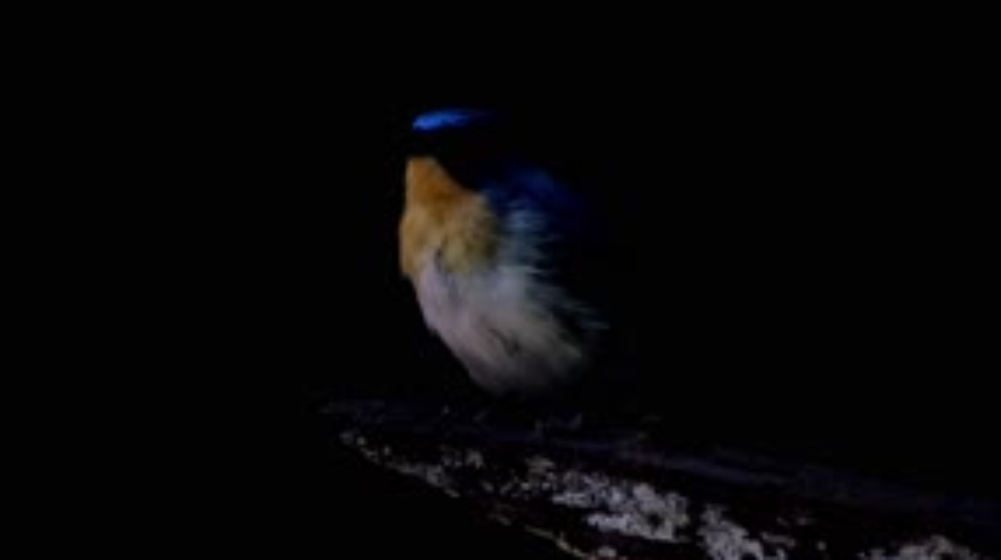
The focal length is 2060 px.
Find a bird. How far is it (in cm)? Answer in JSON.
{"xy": [502, 257], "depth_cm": 55.4}
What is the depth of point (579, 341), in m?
0.547
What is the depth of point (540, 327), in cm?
54.8
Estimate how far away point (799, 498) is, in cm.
31.5
